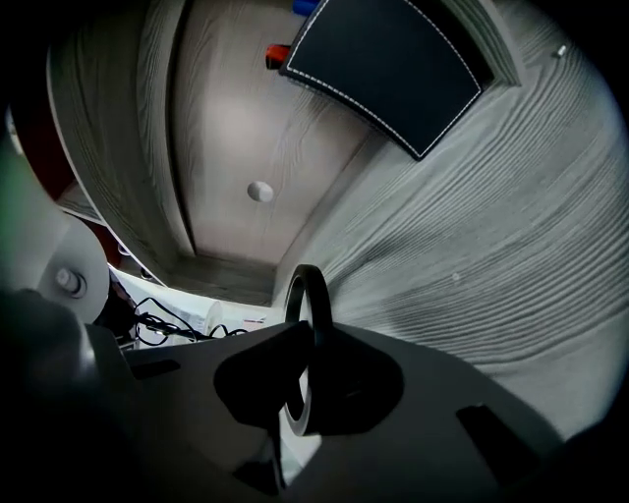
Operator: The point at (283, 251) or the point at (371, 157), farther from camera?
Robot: The point at (283, 251).
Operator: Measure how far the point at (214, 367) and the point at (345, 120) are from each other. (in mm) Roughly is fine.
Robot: Approx. 251 millimeters.
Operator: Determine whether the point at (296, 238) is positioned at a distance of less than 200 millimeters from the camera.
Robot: No.
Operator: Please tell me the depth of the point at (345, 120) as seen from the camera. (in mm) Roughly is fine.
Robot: Approx. 152 millimeters.
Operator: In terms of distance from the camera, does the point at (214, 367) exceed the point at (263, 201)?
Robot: No.
